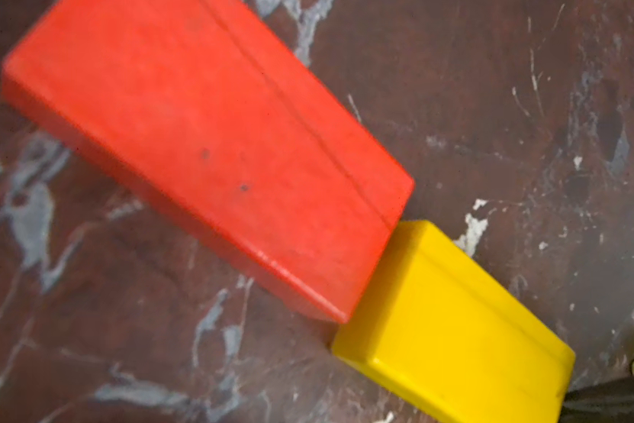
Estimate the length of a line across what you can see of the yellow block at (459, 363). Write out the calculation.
Physical span ≈ 3.0 cm
Opposite edges: (429, 413), (505, 289)
Span in the image = √((505 − 429)² + (413 − 289)²) = 145 px
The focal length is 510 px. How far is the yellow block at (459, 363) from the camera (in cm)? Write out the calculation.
Depth = focal length × physical span ÷ span in the image = 510 × 3.0 ÷ 145 = 10.6 cm
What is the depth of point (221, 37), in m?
0.076
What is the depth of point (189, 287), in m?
0.087
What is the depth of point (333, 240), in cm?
8.7
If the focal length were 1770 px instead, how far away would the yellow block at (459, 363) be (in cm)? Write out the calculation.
Depth = focal length × physical span ÷ span in the image = 1770 × 3.0 ÷ 145 = 36.6 cm
